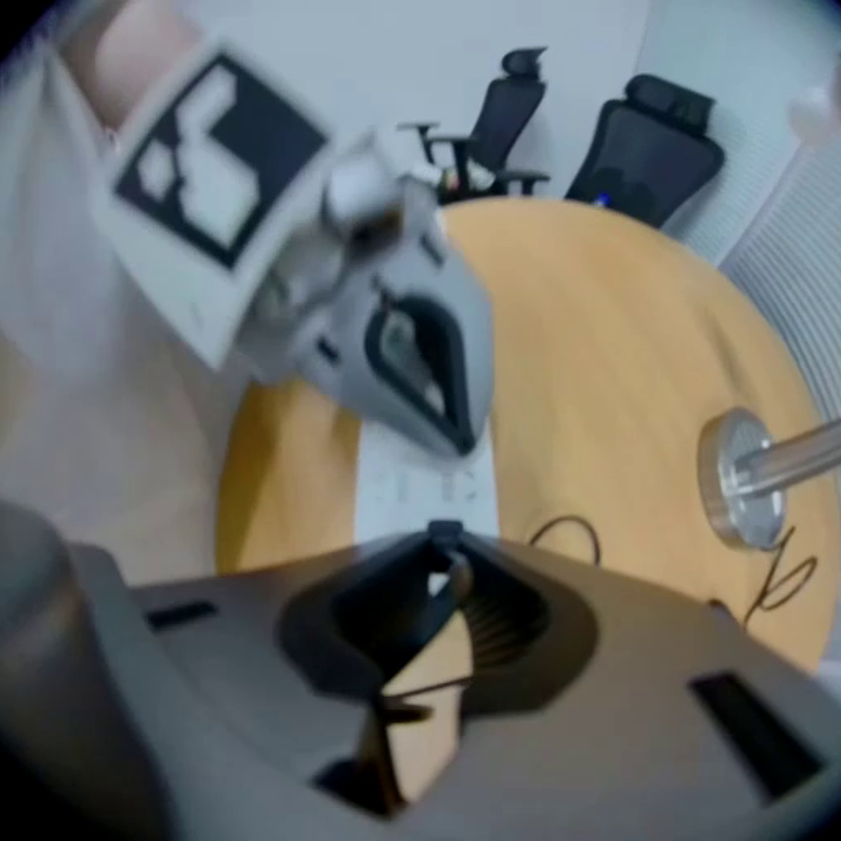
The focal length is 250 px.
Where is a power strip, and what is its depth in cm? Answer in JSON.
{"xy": [429, 491], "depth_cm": 15.5}
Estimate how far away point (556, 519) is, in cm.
16.5
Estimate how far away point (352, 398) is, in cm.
12.7
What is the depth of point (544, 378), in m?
0.210
